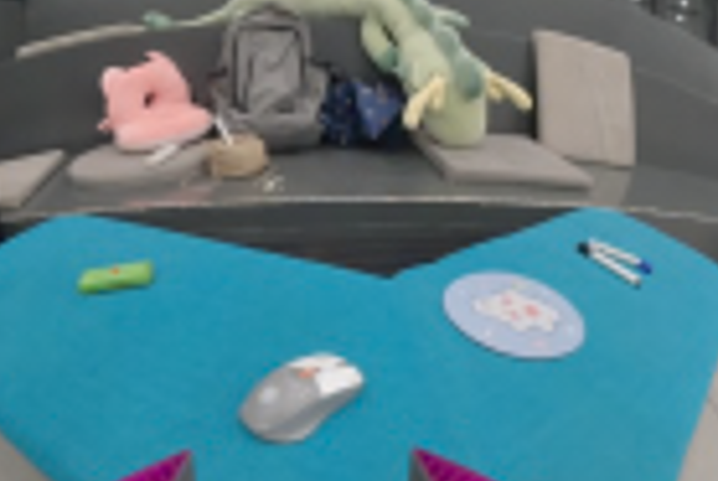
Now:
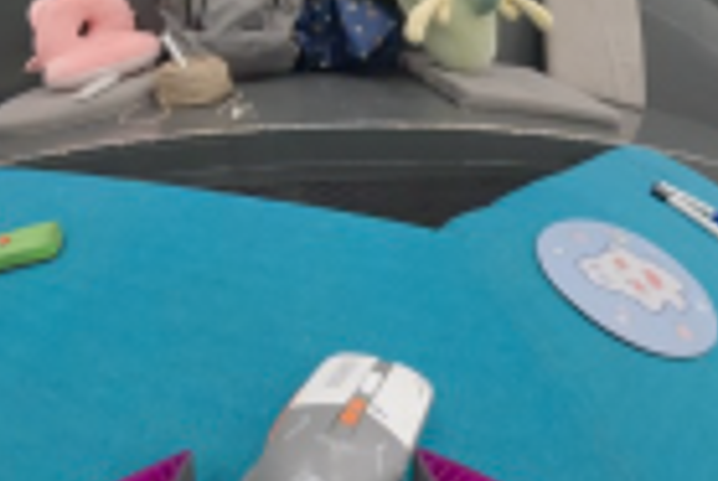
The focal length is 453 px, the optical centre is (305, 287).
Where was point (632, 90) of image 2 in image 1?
[621, 151]
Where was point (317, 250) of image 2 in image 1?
[306, 289]
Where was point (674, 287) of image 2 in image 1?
[550, 316]
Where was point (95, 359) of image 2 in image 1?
[179, 337]
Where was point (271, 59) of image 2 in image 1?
[300, 137]
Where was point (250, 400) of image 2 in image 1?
[257, 358]
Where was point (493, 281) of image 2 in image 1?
[407, 310]
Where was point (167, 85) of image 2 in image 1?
[218, 160]
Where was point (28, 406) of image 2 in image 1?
[141, 357]
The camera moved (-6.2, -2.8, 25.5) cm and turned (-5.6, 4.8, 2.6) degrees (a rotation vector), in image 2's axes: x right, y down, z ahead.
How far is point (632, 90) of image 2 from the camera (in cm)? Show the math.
Same point in image 1: (621, 151)
Lens distortion: too large to triangulate
Estimated depth ≈ 111.9 cm
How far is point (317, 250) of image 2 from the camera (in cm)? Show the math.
Same point in image 1: (306, 289)
Lens distortion: small
Without the rotation = (306, 289) rotated by (5.6, -4.8, -2.6) degrees = (267, 245)
Parallax in x = 267 - 317 = -50 px
Pixels from centre = 267 - 305 = -38 px
Depth = (focal length · move right - pixels from centre · move ahead) / parallax = (453 · (-6.2) - (-38) · 25.5) / (-50) = (-2808.6 - (-969)) / (-50) = -1839.6 / (-50) = 36.8 cm
